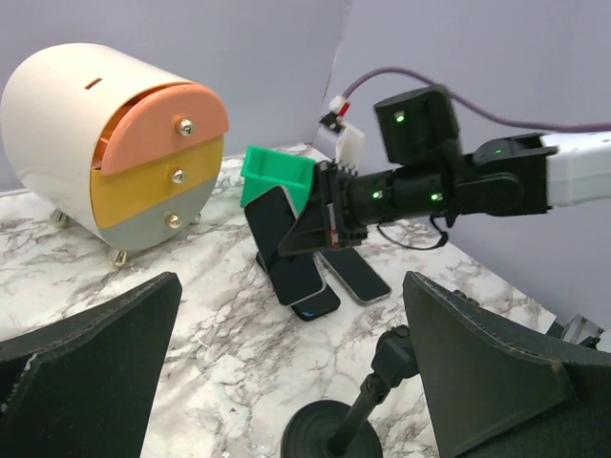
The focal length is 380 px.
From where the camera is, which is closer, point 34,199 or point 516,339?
point 516,339

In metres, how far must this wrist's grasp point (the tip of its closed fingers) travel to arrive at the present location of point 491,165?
0.265

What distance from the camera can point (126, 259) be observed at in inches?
20.95

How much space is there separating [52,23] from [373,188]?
0.508m

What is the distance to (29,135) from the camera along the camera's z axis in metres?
0.435

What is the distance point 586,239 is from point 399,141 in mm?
522

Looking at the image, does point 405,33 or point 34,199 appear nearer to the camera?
point 34,199

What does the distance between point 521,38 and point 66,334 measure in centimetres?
79.4

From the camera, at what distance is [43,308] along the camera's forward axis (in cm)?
45.2

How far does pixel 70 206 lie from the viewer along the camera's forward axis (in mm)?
459

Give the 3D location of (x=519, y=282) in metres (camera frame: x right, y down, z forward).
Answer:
(0.436, 0.101, 0.766)

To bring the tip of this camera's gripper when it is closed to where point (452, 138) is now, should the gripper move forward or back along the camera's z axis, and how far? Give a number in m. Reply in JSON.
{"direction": "forward", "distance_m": 0.196}

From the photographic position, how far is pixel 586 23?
583 mm

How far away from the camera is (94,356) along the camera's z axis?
9.0 cm

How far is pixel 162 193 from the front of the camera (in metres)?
0.505

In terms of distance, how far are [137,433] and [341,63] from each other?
95.5cm

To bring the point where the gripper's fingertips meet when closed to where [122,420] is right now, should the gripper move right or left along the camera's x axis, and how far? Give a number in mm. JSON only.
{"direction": "left", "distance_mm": 45}

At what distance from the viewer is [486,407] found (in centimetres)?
8.1

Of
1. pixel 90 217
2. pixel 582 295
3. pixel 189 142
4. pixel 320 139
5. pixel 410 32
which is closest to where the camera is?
pixel 90 217

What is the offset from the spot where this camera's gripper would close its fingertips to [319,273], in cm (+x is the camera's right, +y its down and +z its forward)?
(2.1, 3.4, 34.7)

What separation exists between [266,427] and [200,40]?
2.105 ft

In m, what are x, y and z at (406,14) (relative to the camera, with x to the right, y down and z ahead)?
(0.204, -0.459, 0.777)

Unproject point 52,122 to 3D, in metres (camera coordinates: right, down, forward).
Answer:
(-0.288, -0.125, 0.417)

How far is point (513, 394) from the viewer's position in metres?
0.071

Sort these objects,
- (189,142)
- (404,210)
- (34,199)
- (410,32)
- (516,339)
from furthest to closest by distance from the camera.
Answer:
(410,32) > (34,199) > (189,142) > (404,210) > (516,339)

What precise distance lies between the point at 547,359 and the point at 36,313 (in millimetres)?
536

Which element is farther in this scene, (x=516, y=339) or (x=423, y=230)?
(x=423, y=230)
